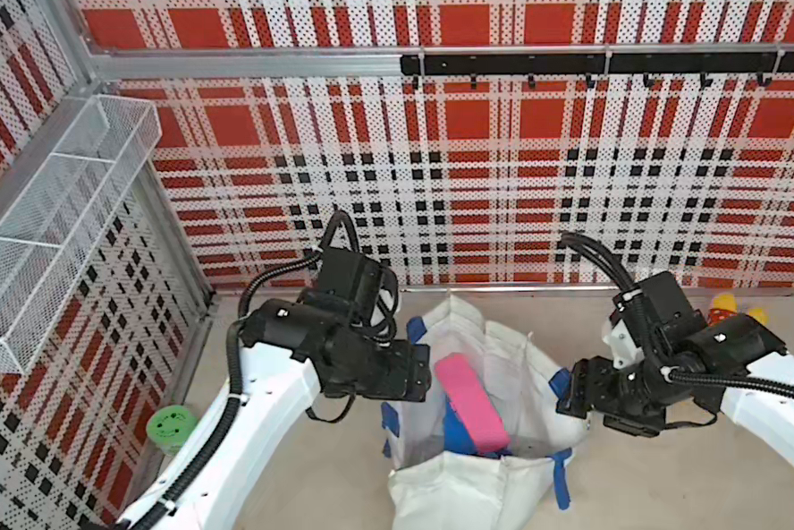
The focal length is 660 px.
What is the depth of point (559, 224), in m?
1.192
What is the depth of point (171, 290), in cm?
118.8
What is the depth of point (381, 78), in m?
0.957
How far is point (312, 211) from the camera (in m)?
1.150
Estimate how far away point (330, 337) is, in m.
0.567
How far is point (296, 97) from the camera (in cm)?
97.2
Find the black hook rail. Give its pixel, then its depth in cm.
(639, 69), 90.9 cm
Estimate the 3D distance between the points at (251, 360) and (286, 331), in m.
0.038
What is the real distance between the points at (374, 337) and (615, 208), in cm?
61.5
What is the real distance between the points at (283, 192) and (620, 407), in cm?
71.2
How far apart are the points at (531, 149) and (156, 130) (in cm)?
55.7
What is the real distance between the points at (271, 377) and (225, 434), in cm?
6.0
